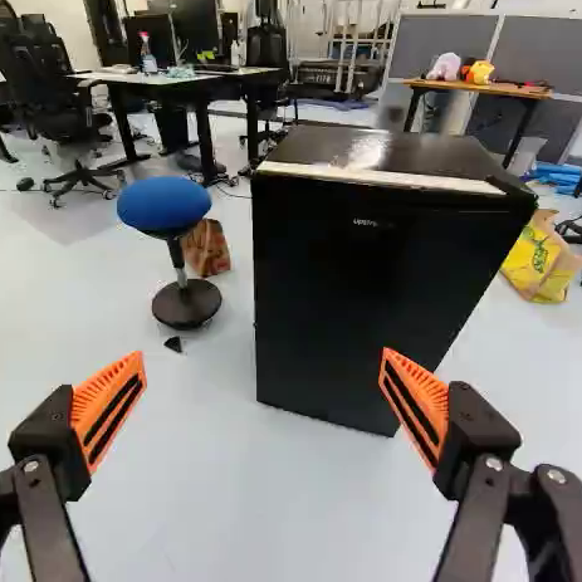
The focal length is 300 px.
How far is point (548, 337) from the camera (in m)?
1.27
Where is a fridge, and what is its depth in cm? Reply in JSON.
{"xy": [373, 293], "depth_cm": 63.0}
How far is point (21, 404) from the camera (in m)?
1.05
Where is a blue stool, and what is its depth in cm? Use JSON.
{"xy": [164, 205], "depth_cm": 93.5}
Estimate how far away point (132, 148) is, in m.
3.07
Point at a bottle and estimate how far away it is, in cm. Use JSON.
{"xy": [148, 57], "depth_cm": 193.1}
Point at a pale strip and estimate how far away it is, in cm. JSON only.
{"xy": [386, 175], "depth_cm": 53.8}
